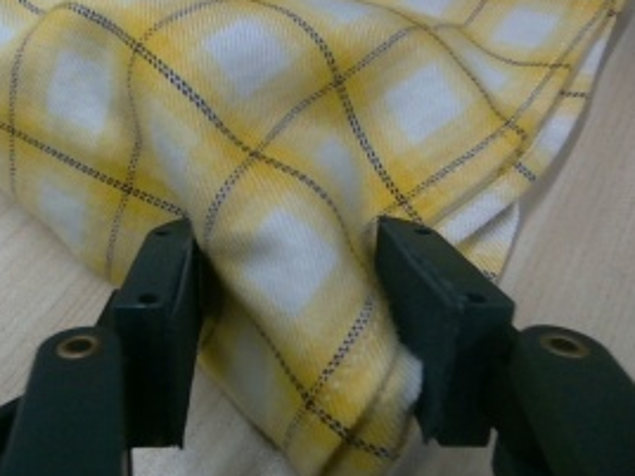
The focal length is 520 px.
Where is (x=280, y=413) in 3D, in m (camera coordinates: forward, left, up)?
(0.080, 0.006, -0.027)

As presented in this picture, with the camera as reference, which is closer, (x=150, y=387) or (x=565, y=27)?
(x=150, y=387)

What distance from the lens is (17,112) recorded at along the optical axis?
0.352 ft

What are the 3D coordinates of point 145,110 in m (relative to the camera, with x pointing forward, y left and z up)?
(0.096, 0.034, 0.025)

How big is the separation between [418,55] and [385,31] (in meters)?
0.010

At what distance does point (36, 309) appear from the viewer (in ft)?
0.381

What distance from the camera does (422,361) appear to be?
80 mm

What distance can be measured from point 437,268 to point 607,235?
0.066 m

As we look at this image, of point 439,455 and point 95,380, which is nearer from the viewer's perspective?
point 95,380

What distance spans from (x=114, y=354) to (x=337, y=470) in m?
0.037

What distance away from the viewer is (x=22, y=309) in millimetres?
116

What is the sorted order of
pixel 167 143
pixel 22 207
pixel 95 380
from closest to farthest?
1. pixel 95 380
2. pixel 167 143
3. pixel 22 207

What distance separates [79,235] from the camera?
117mm

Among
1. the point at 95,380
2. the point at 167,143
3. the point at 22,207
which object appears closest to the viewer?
the point at 95,380

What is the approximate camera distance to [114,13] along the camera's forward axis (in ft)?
0.325

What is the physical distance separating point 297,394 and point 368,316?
0.63 inches

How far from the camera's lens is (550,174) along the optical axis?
0.135 metres

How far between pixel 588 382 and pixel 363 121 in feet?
0.225

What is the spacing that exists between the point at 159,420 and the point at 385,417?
0.032 meters

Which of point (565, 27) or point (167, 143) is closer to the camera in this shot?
point (167, 143)

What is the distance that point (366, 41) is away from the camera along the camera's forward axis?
11.5cm

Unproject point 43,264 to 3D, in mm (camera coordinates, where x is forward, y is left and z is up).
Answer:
(123, 70, -7)

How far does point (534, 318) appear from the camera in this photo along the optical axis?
115mm
